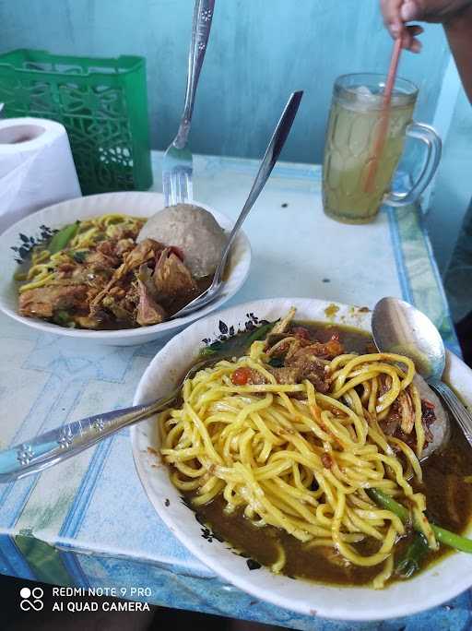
Estimate the real-world distance between the pink drinking straw seen at <383, 116> and the glass mug seen at <361, 148>. A rough figure will do. Tell me briefly.
=> Around 0.03 m, point to point.
Give me the direct distance from pixel <43, 361> to the metal spoon seen at <251, 199>. A rough figure will do. Tell me briefly.
=> Straight line: 0.18 m.
Can you tell if the metal spoon seen at <251, 199> is closer to the camera than the glass mug? (yes/no)
=> Yes
Is pixel <298, 233> further away from the camera than pixel <43, 361>? (yes/no)
=> Yes
What's the range from the camera to the pink drinking straw? A rough figure will do. Tell me briefly.
=> 0.51 m from the camera.
Work out how far pixel <298, 233> is from the mug handle seen at <427, 168>. A rough figure will do. Tell me briefly.
=> 0.13 m or so.
Please give distance of pixel <42, 18> from pixel <213, 517>. A rough figure will do. Tell me briefly.
=> Looks like 0.57 m.
